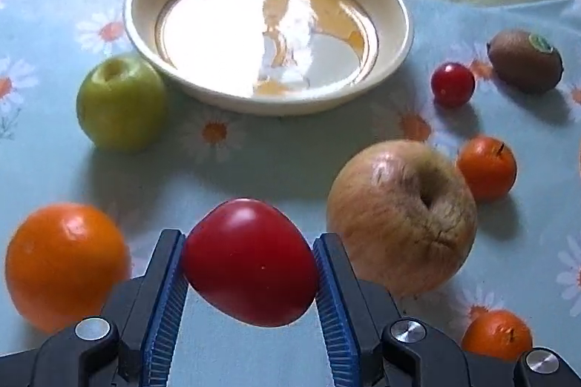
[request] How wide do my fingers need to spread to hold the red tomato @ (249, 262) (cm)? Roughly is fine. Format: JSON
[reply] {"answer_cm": 3}
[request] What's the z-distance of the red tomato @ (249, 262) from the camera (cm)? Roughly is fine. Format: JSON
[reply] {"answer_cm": 10}
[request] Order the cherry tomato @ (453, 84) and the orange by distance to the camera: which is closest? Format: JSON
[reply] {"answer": "orange"}
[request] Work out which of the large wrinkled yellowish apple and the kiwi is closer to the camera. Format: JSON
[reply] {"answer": "large wrinkled yellowish apple"}
